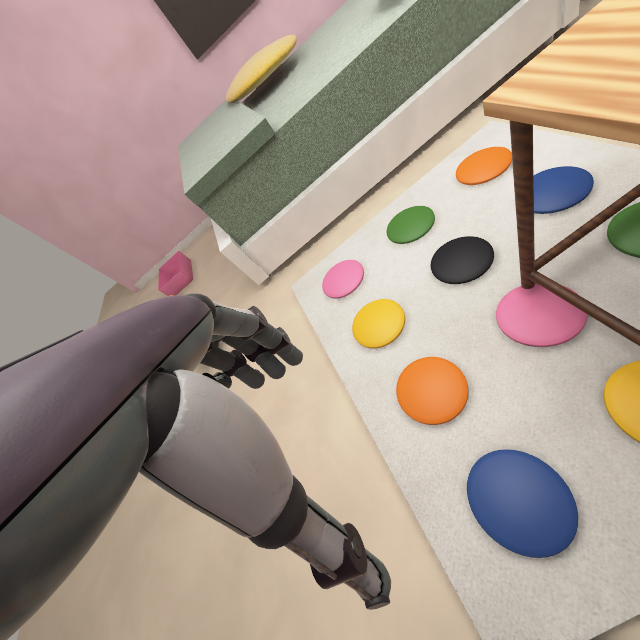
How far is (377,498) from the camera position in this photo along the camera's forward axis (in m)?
1.094

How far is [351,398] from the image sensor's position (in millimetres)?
1331

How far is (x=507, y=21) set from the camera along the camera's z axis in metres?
1.669

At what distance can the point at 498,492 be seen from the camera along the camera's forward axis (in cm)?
88.6

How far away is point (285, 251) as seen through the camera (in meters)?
2.062

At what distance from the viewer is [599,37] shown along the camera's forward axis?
22.90 inches

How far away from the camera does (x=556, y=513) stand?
803mm

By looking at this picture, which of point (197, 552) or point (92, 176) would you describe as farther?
point (92, 176)

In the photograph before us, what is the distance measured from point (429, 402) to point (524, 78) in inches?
37.67

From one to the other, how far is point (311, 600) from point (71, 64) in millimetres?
3657

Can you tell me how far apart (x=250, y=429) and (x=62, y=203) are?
146.72 inches

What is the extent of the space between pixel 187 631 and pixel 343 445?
0.981 metres

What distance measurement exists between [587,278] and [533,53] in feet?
5.891

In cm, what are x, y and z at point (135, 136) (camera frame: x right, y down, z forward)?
(-163.9, -163.0, 264.2)

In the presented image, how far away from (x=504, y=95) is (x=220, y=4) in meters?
2.828

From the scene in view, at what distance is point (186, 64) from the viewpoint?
8.122ft

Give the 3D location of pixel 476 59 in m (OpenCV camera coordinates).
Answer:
(0.913, -1.519, 1.734)

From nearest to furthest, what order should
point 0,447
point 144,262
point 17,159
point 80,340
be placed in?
point 0,447
point 80,340
point 17,159
point 144,262

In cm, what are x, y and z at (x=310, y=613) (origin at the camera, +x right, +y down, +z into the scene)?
(-3.3, 101.2, 102.5)

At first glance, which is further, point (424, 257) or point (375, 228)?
point (375, 228)

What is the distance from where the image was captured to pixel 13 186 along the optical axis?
100.59 inches

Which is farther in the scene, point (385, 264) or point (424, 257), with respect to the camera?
point (385, 264)

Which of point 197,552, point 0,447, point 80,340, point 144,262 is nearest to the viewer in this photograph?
point 0,447
